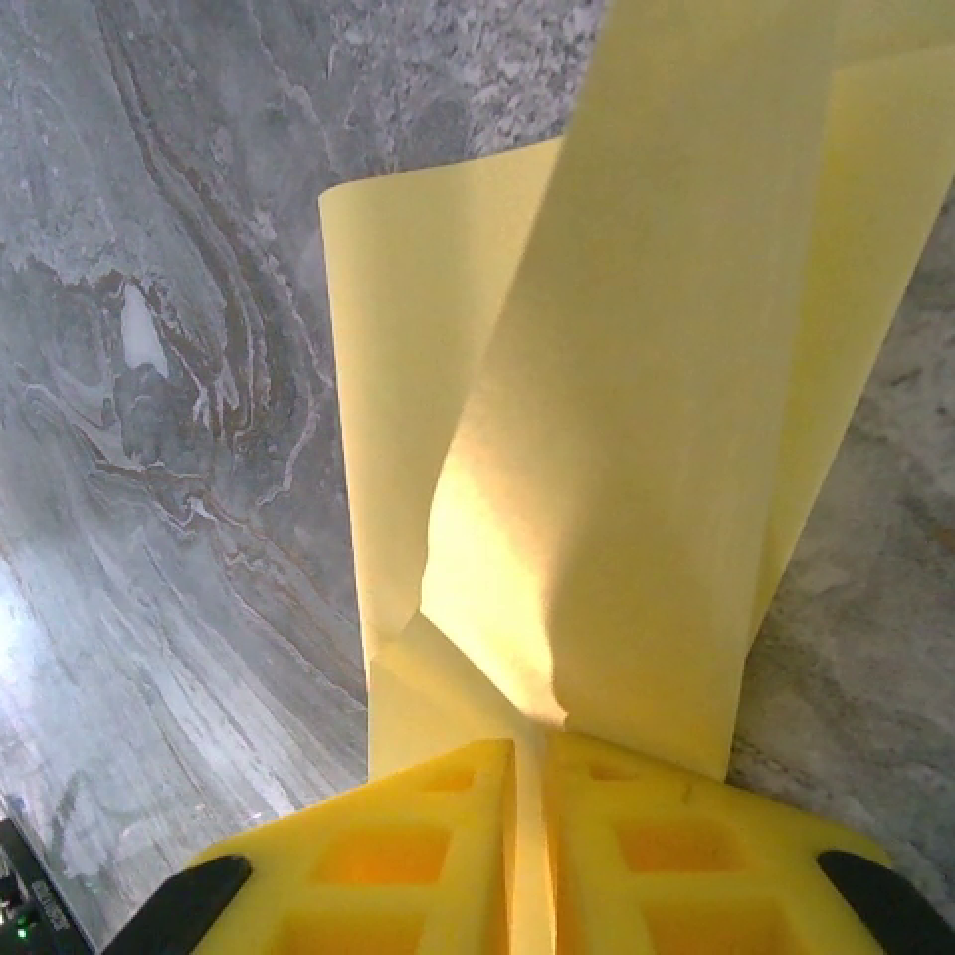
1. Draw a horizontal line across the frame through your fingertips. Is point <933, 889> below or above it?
below
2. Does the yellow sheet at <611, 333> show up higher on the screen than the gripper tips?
yes
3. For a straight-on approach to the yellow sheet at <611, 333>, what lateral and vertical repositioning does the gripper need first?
right: 0.01 meters, up: 0.05 meters
